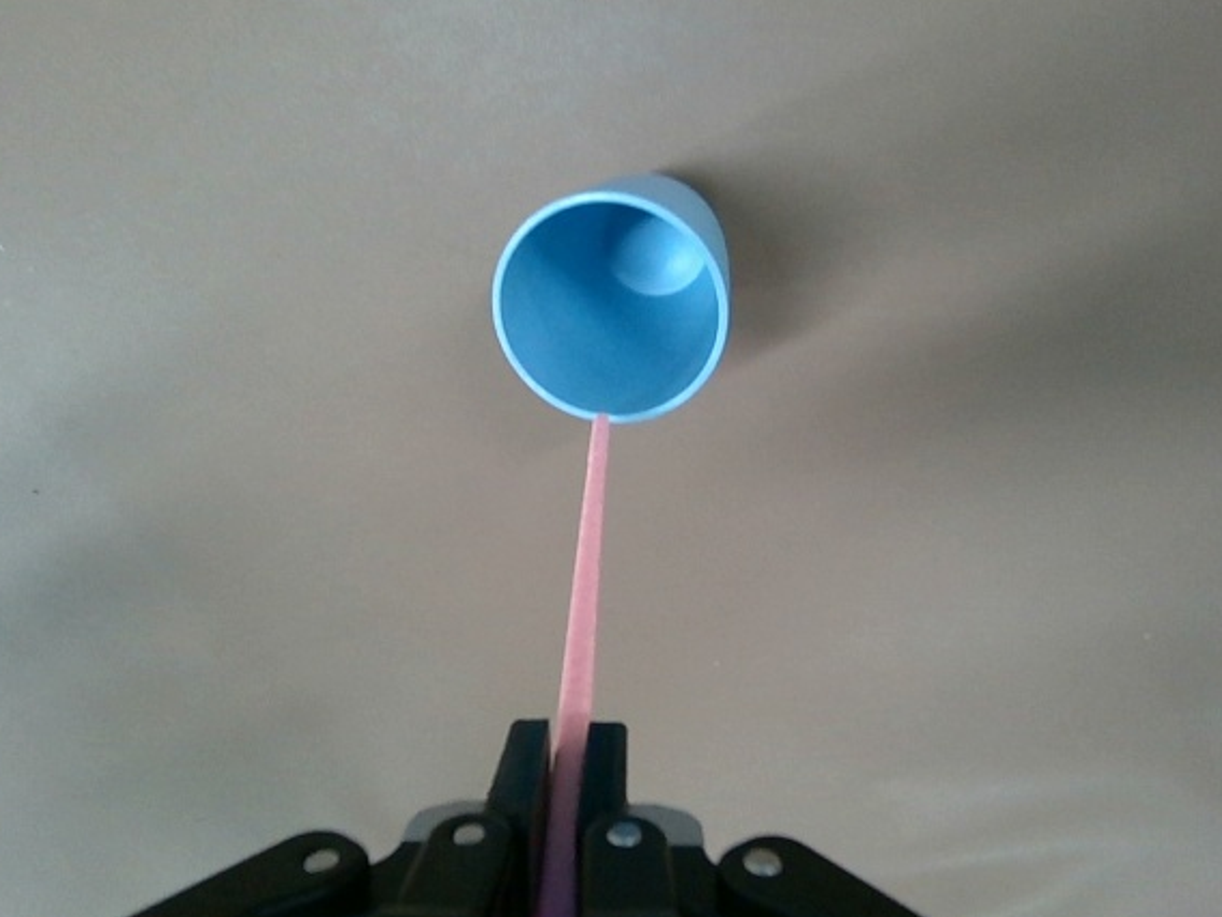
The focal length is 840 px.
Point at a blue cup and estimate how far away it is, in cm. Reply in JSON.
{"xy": [609, 285], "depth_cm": 36.5}
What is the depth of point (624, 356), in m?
0.328
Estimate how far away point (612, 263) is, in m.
0.365
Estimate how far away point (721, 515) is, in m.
0.422
